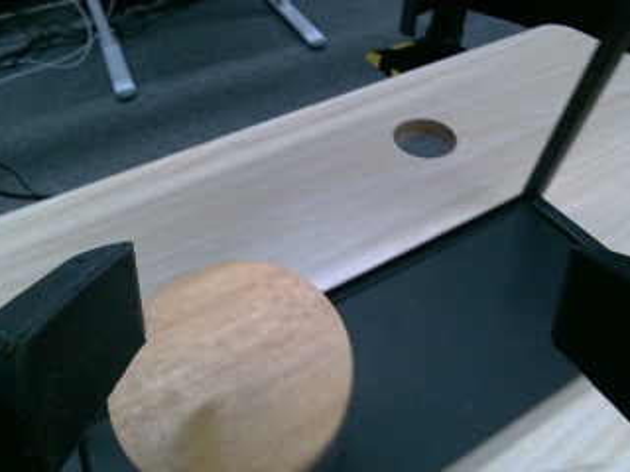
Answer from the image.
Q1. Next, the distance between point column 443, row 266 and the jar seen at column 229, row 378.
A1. 0.160 metres.

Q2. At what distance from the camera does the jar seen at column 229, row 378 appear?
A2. 0.116 metres.

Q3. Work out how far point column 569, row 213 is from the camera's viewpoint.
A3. 0.290 metres.

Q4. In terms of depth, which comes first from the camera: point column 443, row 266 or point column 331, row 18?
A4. Point column 443, row 266.

